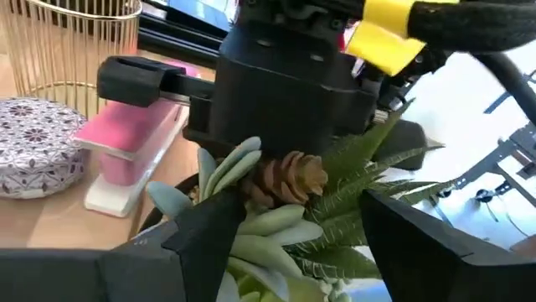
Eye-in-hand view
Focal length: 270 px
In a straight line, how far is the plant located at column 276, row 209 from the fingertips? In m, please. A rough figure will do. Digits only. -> 0.01
